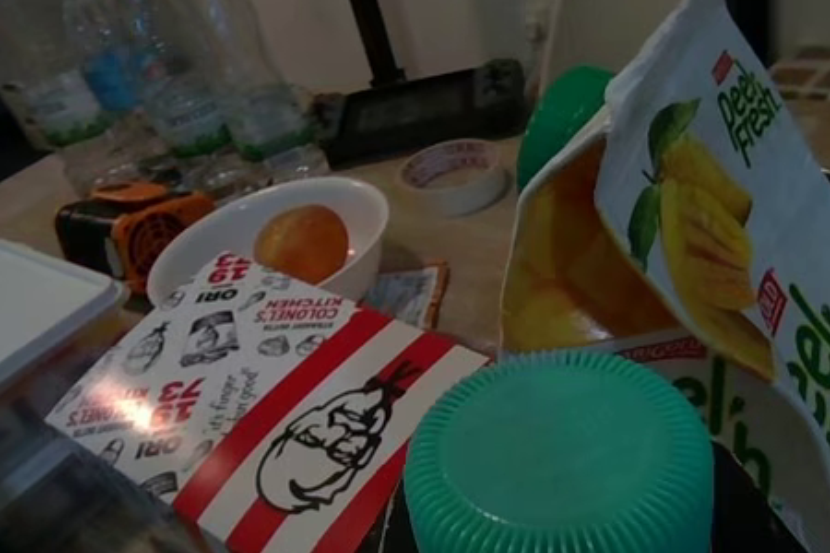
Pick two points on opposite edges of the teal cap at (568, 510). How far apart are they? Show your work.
Actual size ~ 2.7 cm
Opposite edges: (413, 528), (710, 495)
Size in the image = sqrt((710 - 413)**2 + (528 - 495)**2) = 299 px
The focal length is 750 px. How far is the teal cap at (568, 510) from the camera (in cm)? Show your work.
Distance from the camera = focal length * actual size / size in the image = 750 * 2.7 / 299 = 6.8 cm
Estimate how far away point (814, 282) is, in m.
0.151
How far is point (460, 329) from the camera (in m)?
0.452
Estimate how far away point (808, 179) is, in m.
0.154
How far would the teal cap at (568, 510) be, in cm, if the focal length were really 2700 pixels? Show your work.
Distance from the camera = focal length * actual size / size in the image = 2700 * 2.7 / 299 = 24.4 cm
